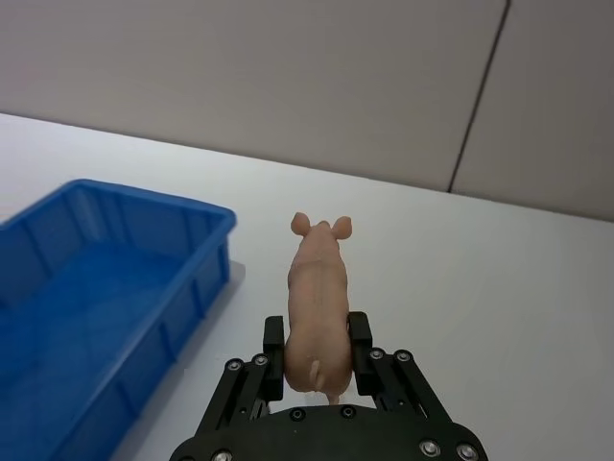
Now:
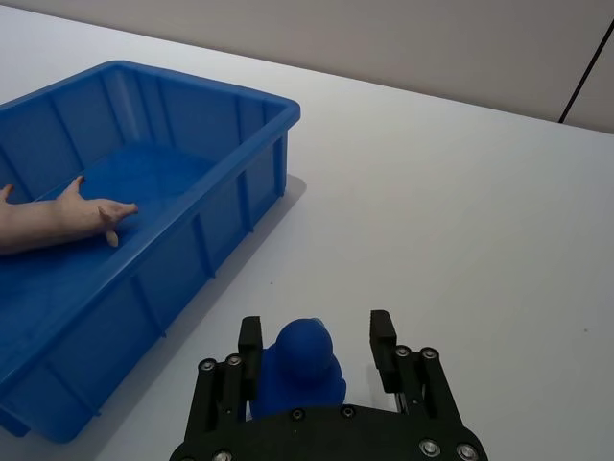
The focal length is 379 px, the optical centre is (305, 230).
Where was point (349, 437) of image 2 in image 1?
on the gripper
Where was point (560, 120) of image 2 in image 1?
[448, 189]
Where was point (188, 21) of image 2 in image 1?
[133, 118]
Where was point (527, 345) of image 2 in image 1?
hidden
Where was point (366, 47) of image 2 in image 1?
[290, 138]
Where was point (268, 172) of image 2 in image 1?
[214, 268]
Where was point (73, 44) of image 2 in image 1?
[23, 143]
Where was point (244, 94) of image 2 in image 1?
[190, 206]
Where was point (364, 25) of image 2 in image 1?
[286, 121]
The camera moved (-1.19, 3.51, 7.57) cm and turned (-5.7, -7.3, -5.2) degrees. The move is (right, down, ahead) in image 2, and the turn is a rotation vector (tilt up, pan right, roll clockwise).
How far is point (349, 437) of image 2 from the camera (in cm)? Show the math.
Same point in image 1: it moves with the camera, so can't triangulate
Depth ≈ 10.3 cm
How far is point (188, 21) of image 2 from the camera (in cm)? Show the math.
Same point in image 1: (133, 118)
Lens distortion: small
Without the rotation = (133, 118) rotated by (5.7, 7.3, 5.2) degrees = (195, 69)
Parallax in y = 69 − 21 = 48 px
Pixels from centre = 69 − 230 = -161 px
Depth = (focal length × move down − pixels from centre × move ahead) ÷ parallax = (379 × 3.51 − (-161) × 7.57) ÷ 48 = (1330.29 − (-1218.77)) ÷ 48 = 2549.06 ÷ 48 = 53.1 cm
